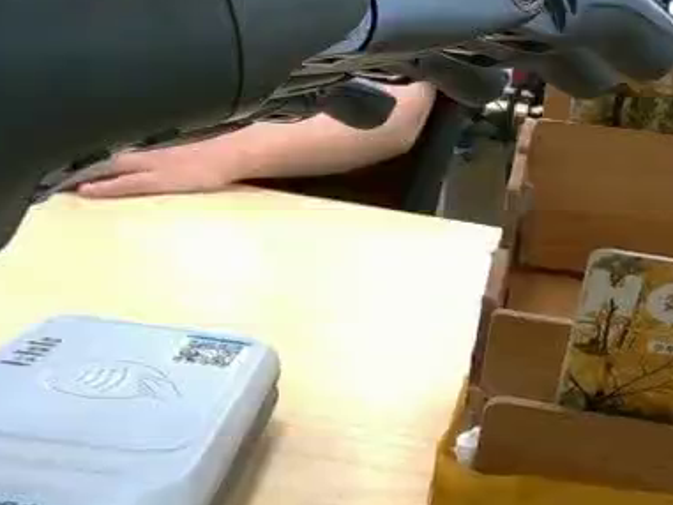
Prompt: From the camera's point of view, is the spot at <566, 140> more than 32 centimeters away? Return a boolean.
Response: false

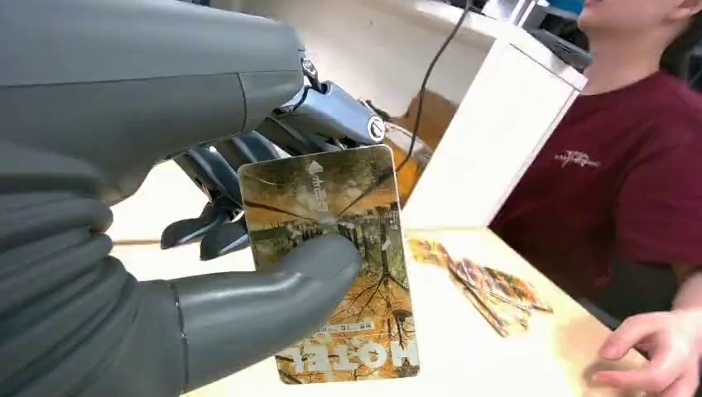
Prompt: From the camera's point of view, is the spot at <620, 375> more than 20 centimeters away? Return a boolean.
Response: true

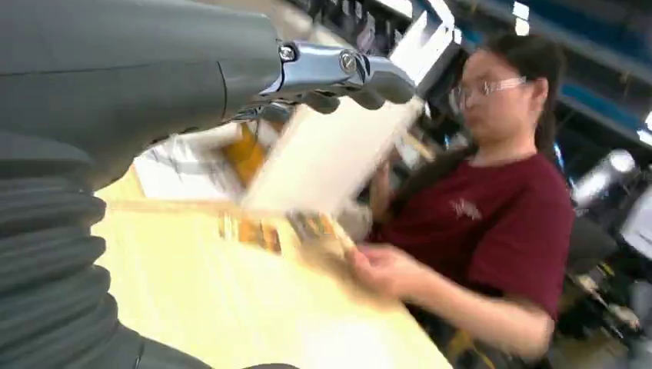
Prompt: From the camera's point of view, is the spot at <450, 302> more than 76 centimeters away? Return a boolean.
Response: false

